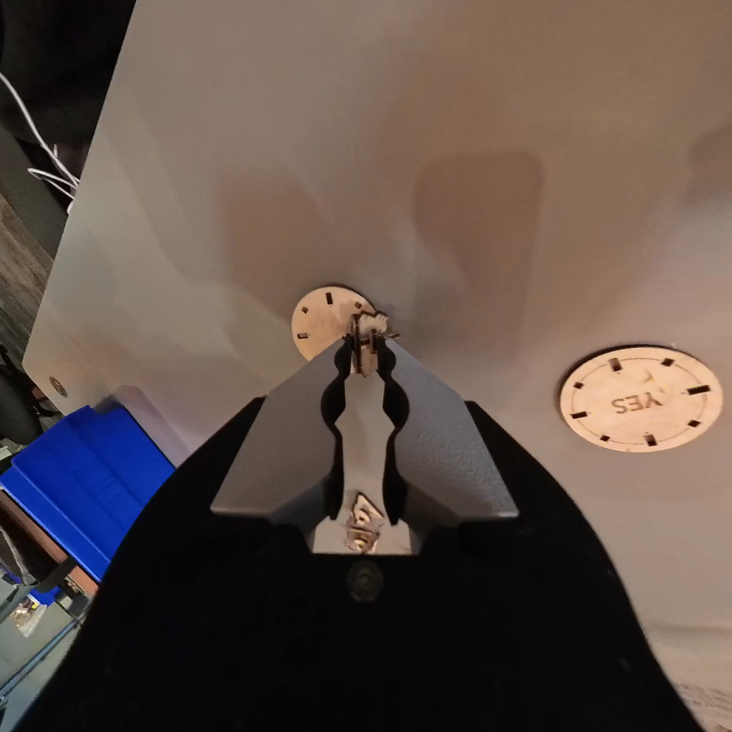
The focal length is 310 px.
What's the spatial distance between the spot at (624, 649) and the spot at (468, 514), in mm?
Approximately 27 mm

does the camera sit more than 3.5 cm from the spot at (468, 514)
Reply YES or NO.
YES

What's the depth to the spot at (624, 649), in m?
Approximately 0.046 m

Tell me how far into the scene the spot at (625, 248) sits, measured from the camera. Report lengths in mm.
Approximately 113 mm

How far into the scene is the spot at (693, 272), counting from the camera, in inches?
Approximately 4.3 in

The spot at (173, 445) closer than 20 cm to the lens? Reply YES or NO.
NO

